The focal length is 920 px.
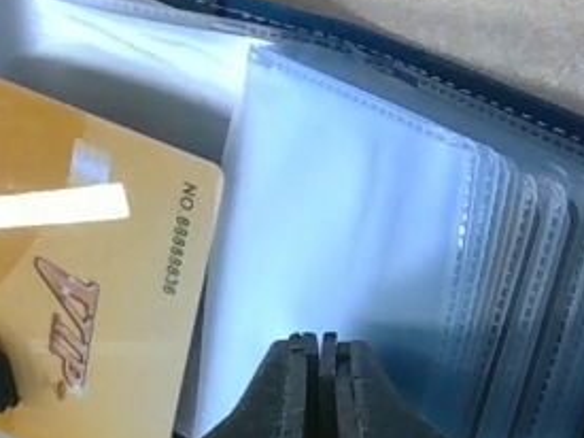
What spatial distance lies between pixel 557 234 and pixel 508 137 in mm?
18

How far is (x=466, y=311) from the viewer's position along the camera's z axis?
137 mm

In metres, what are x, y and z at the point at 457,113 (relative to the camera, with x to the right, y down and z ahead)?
(0.026, -0.016, 0.142)

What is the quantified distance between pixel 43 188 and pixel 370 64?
0.226 feet

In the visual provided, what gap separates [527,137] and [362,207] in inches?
1.11

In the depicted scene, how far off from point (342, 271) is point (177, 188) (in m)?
0.035

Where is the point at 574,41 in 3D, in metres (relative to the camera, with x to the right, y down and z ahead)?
(0.044, -0.028, 0.140)

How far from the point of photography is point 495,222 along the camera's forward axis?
132 mm

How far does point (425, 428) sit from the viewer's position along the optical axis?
100 mm

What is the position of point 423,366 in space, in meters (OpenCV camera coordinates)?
(0.021, 0.023, 0.144)

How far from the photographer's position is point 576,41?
140 mm

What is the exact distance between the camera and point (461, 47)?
155 millimetres

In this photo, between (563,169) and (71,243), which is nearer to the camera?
(563,169)

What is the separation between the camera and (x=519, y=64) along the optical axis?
5.80 inches

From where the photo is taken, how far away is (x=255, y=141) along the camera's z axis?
15.7cm

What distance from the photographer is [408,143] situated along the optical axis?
0.139 m

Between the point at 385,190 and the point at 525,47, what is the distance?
0.107ft

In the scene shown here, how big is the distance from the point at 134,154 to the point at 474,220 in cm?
6.5

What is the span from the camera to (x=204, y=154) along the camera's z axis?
0.547 feet
